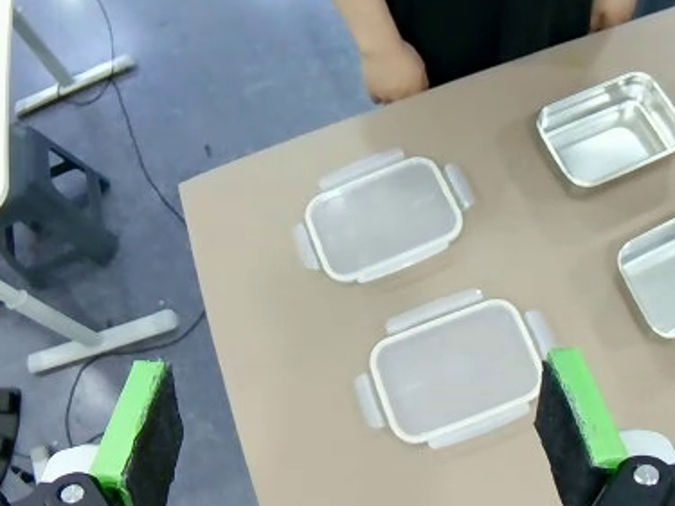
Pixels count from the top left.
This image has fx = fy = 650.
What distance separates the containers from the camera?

33.6 inches

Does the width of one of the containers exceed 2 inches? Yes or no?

Yes

